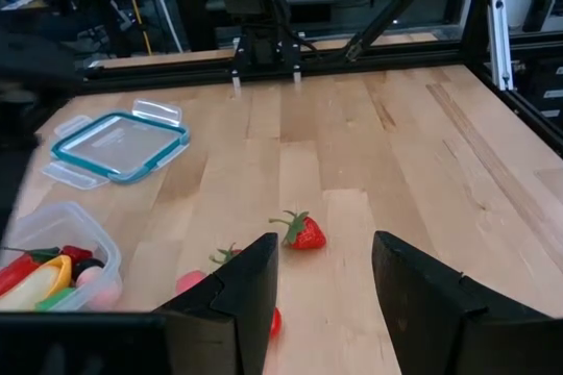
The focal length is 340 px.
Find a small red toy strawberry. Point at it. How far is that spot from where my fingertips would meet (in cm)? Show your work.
Where the fingertips would meet: pixel (326, 250), depth ≈ 11.0 cm
Small red toy strawberry: pixel (304, 238), depth ≈ 30.2 cm
Forward = object depth − fingertip depth = 30.2 − 11.0 = 19.2 cm
Right of the fingertips ≈ -0.1 cm
Down from the fingertips ≈ 2.3 cm
Straight-line distance = √(forward² + right² + down²) = √(19.2² + (-0.1)² + 2.3²) = 19.3 cm
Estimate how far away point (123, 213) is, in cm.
36.6
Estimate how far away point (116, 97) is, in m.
0.584
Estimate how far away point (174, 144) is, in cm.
44.4
